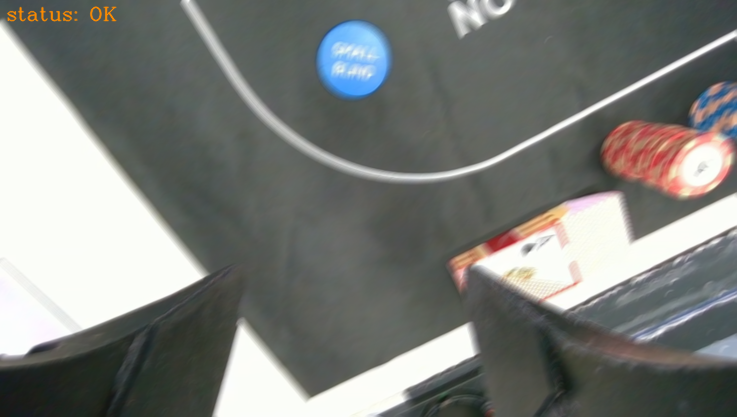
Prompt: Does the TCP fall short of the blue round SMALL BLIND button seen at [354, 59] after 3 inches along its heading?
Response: yes

